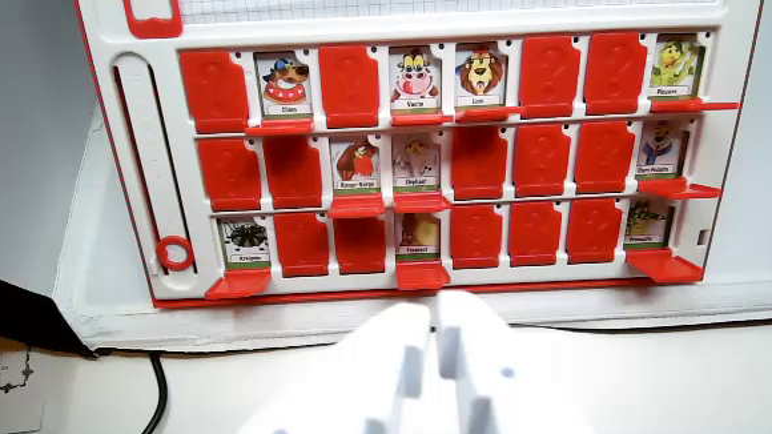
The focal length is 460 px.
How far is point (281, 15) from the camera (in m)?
0.213
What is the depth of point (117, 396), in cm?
26.3
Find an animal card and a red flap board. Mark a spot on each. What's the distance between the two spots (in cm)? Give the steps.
Animal card: pixel (284, 77), depth ≈ 22.5 cm
Red flap board: pixel (349, 71), depth ≈ 22.2 cm
Offset across the image ≈ 3.2 cm
Depth offset = 22.5 − 22.2 = 0.3 cm
Total distance = √(offset across the image² + depth offset²) = √(3.2² + 0.3²) = 3.2 cm
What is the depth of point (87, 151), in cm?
31.6
